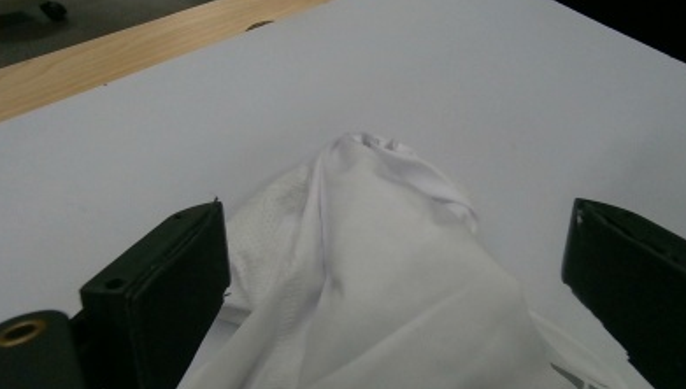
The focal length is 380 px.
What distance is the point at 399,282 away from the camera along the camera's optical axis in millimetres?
114

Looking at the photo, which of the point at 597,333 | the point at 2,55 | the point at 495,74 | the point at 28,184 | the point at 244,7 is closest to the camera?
the point at 597,333

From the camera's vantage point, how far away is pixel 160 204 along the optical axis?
217mm

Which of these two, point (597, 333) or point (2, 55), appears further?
point (2, 55)

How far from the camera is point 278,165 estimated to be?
23.6 cm

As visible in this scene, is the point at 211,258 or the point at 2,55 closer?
the point at 211,258

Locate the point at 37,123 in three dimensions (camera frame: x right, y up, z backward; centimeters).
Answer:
(-19.5, 4.5, -24.7)

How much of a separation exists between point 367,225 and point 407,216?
0.014 m

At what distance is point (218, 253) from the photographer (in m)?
0.089

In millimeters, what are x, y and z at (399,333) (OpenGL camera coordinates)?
(16, -39, -107)

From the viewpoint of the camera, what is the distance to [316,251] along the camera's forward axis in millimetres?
134

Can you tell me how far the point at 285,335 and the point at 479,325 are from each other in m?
0.061

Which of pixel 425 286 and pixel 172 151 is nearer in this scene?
pixel 425 286

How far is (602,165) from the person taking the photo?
9.82 inches

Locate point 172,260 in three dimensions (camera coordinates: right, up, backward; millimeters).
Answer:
(-31, -12, -70)

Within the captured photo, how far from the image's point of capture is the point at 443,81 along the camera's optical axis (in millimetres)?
294

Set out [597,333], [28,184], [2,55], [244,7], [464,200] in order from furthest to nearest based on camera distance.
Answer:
[2,55]
[244,7]
[28,184]
[597,333]
[464,200]

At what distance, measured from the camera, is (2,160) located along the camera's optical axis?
22.9 centimetres

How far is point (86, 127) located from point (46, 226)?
7.4cm

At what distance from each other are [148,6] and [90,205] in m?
1.549

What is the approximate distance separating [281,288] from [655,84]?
0.352m

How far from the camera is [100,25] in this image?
4.480 feet

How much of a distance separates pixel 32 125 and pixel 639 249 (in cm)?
31.3
